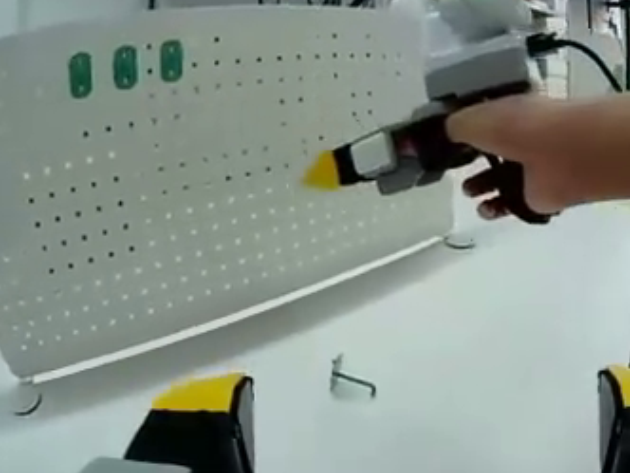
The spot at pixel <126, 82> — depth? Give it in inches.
approximately 14.3in

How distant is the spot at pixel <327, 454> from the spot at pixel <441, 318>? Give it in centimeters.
approximately 22.9cm

